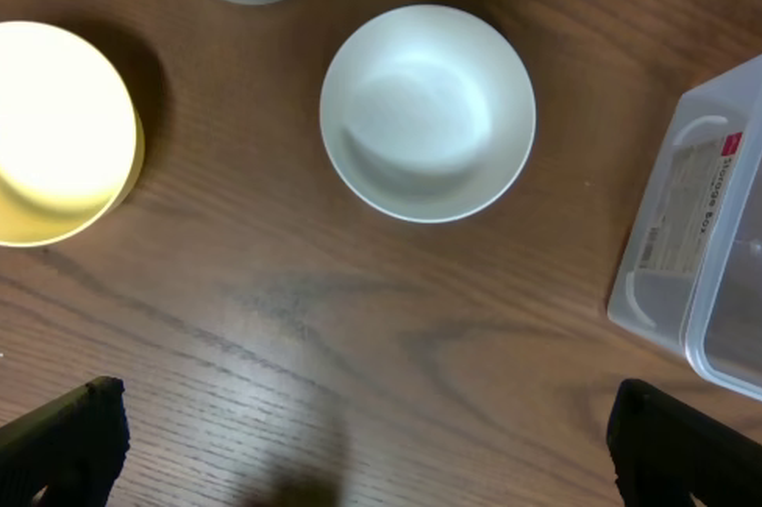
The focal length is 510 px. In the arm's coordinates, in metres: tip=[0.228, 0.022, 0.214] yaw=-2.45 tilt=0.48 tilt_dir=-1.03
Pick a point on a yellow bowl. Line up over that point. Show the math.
Yellow bowl: at (22, 131)
Going straight down, the gripper lands at: (331, 289)
Error right in the image ≈ -0.189 m
Error up in the image ≈ 0.096 m
Image right, in the arm's axes = (cos(yaw), sin(yaw)) = (cos(-2.45), sin(-2.45)) = (-0.770, -0.638)
Image up, in the arm's axes = (-sin(yaw), cos(yaw)) = (0.638, -0.770)
Move = error right · image right + error up · image up = -0.189 · (-0.770, -0.638) + 0.096 · (0.638, -0.770) = (0.207, 0.047) m
Goal = tip + move = (0.228, 0.022) + (0.207, 0.047) = (0.435, 0.069) m
Length of the move = √(0.207² + 0.047²) = 0.212 m
Lined up already (within 0.02 m)? 0.212 ≥ 0.02, so no
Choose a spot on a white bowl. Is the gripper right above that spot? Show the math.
White bowl: at (428, 95)
Going straight down, the gripper lands at: (331, 289)
Error right in the image ≈ 0.060 m
Error up in the image ≈ 0.122 m
Image right, in the arm's axes = (cos(yaw), sin(yaw)) = (cos(-2.45), sin(-2.45)) = (-0.770, -0.638)
Image up, in the arm's axes = (-sin(yaw), cos(yaw)) = (0.638, -0.770)
Move = error right · image right + error up · image up = 0.060 · (-0.770, -0.638) + 0.122 · (0.638, -0.770) = (0.032, -0.132) m
Goal = tip + move = (0.228, 0.022) + (0.032, -0.132) = (0.260, -0.110) m
Length of the move = √(0.032² + (-0.132)²) = 0.136 m
Lined up (within 0.02 m)? 0.136 ≥ 0.02, so no
